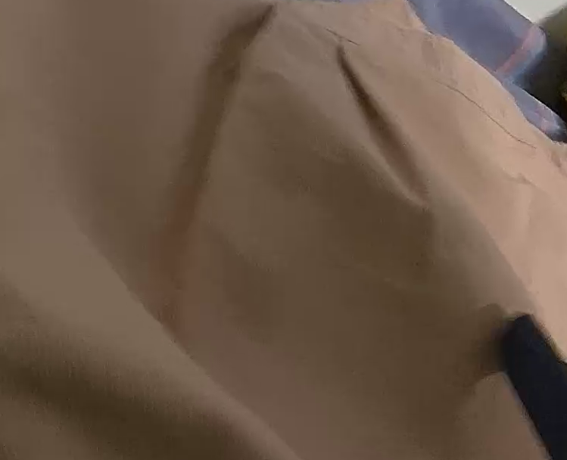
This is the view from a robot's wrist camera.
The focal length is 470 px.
Check whether the surface at (503,3) lies at a greater depth than the surface at (358,203). (Y/N)
Answer:
Y
Range to the surface at (444,292), in meters?
Answer:
about 0.111 m
Which is the closer of the two, the surface at (498,54) or the surface at (481,340)?
Answer:
the surface at (481,340)
what is distance between the surface at (444,292) and the surface at (483,354)
(in meters)
Answer:
about 0.019 m
